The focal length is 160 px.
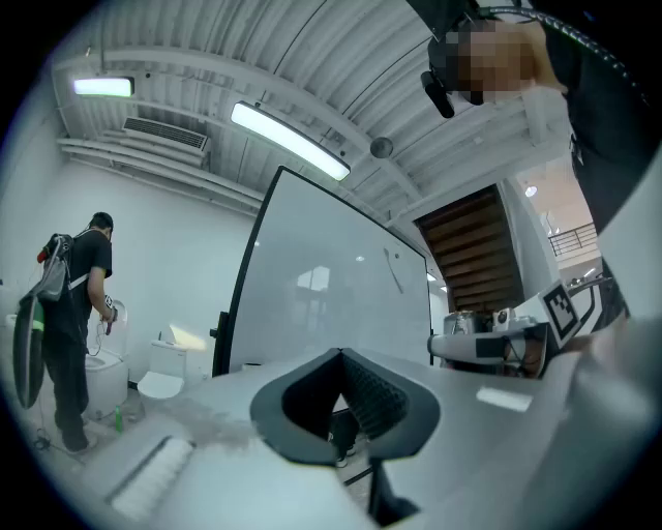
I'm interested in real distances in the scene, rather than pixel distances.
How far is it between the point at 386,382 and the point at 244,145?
2.28 metres

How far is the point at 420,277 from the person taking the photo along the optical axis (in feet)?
3.44

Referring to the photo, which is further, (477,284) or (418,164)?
(477,284)

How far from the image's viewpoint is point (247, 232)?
6.810ft

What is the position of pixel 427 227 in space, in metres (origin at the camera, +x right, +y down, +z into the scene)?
(1.551, -0.649, 2.299)

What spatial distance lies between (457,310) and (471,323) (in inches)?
46.15

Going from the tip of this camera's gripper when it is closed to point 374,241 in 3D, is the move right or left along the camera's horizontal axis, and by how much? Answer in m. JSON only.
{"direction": "right", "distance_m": 0.211}

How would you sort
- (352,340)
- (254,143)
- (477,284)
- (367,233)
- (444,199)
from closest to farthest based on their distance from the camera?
(352,340) < (367,233) < (254,143) < (444,199) < (477,284)

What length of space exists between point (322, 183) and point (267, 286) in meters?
1.90

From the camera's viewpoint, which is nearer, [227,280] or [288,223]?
[288,223]

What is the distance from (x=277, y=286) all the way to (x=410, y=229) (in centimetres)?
245.2

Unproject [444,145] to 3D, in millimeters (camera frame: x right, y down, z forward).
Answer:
(1218, -1334, 1239)

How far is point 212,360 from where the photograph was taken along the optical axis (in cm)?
142.3

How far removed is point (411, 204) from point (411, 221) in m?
0.29

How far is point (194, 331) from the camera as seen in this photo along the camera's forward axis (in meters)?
1.40

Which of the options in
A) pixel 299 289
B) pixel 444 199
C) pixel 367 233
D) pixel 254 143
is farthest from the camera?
pixel 444 199

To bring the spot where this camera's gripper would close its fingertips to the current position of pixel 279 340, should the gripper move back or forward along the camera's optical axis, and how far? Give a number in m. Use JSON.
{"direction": "forward", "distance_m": 0.304}

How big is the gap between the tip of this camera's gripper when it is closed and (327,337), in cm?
44.3

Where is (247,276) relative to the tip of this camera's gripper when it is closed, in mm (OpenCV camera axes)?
(-245, -25, 292)

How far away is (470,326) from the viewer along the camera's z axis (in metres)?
1.75

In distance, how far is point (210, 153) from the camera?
1.43 m

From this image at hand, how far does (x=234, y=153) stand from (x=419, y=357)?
2.75m

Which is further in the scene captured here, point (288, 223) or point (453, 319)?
point (453, 319)

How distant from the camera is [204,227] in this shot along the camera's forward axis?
171.7 cm

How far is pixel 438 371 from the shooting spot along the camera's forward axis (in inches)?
2.59

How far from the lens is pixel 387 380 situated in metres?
0.07

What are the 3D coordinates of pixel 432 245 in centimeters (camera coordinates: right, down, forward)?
(174.2, -36.5, 245.1)
